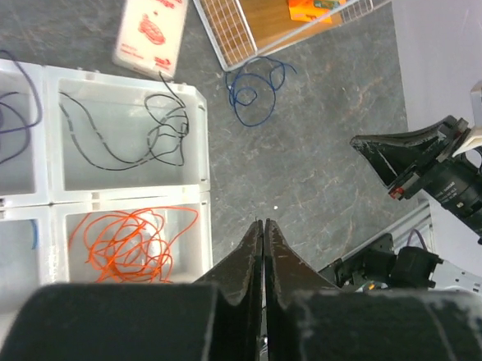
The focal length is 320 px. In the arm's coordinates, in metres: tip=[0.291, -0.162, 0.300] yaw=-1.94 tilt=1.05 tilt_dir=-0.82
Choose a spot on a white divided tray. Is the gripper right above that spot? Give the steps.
White divided tray: at (22, 147)
Going straight down, the gripper lands at: (132, 210)
Gap right in the picture ≈ -0.089 m
Gap up in the picture ≈ 0.063 m
Picture right, in the arm's axes = (cos(yaw), sin(yaw)) = (cos(-1.94), sin(-1.94)) = (-0.361, -0.933)
Picture up, in the arm's axes = (-sin(yaw), cos(yaw)) = (0.933, -0.361)
Move = gap right × picture right + gap up × picture up = -0.089 × (-0.361, -0.933) + 0.063 × (0.933, -0.361) = (0.091, 0.060) m
Goal = tip + move = (0.291, -0.162) + (0.091, 0.060) = (0.382, -0.102) m
Distance to move = √(0.091² + 0.060²) = 0.109 m
Lined up (within 0.02 m)? 0.109 ≥ 0.02, so no
